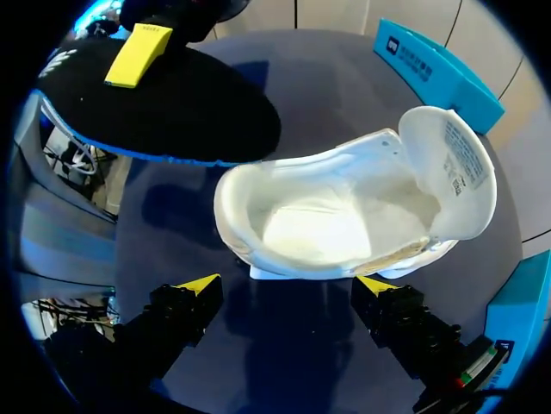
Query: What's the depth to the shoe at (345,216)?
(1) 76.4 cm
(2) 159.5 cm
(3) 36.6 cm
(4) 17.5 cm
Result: 4
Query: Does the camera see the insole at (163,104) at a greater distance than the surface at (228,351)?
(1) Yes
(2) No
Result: 2
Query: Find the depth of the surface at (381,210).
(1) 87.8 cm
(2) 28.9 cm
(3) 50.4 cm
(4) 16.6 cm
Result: 4
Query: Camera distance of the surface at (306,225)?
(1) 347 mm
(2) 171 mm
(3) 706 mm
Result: 2
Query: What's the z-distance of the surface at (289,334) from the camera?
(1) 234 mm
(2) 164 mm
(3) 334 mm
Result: 2
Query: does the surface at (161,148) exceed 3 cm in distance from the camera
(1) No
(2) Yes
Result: 2
